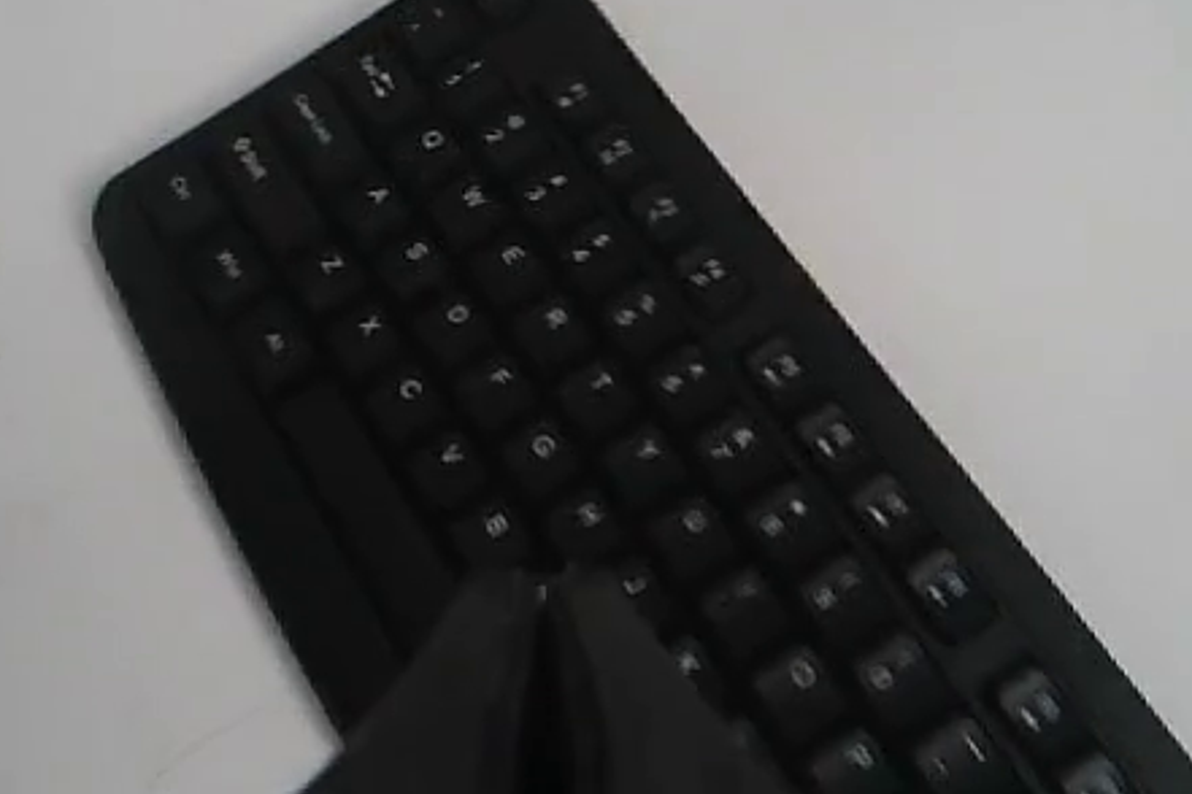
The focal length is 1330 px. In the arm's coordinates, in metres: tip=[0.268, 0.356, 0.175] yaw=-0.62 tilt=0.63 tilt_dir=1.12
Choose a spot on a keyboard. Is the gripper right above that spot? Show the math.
Keyboard: at (466, 320)
Spot straight below the gripper: (610, 732)
Gap right in the image ~ -0.033 m
Gap up in the image ~ 0.093 m
Image right, in the arm's axes = (cos(yaw), sin(yaw)) = (cos(-0.62), sin(-0.62)) = (0.814, -0.581)
Image up, in the arm's axes = (-sin(yaw), cos(yaw)) = (0.581, 0.814)
Move = gap right * image right + gap up * image up = -0.033 * (0.814, -0.581) + 0.093 * (0.581, 0.814) = (0.027, 0.095) m
Goal = tip + move = (0.268, 0.356) + (0.027, 0.095) = (0.295, 0.451) m
Length of the move = sqrt(0.027**2 + 0.095**2) = 0.099 m
Lined up (within 0.02 m)? 0.099 >= 0.02, so no
